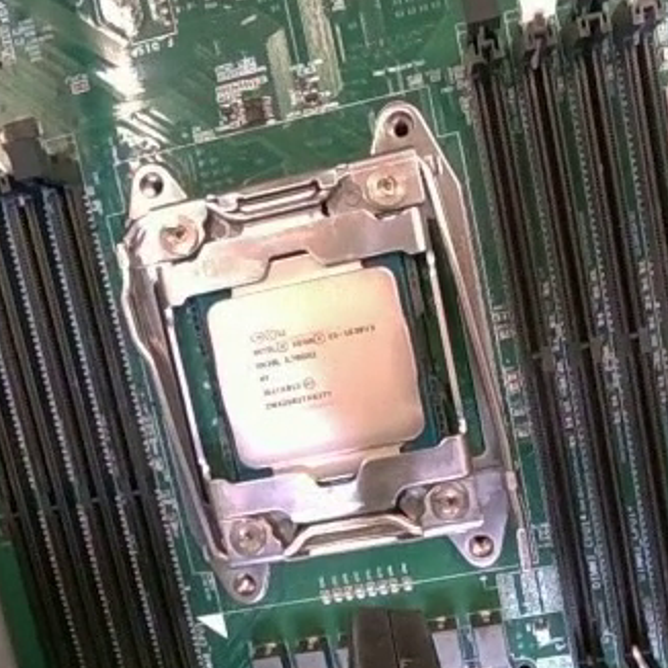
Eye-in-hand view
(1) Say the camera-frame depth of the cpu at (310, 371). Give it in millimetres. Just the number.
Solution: 177
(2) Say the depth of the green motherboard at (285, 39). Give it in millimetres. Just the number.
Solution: 175
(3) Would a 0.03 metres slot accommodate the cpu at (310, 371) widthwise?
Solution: no
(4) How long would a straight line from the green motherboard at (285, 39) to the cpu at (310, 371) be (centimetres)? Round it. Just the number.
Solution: 7
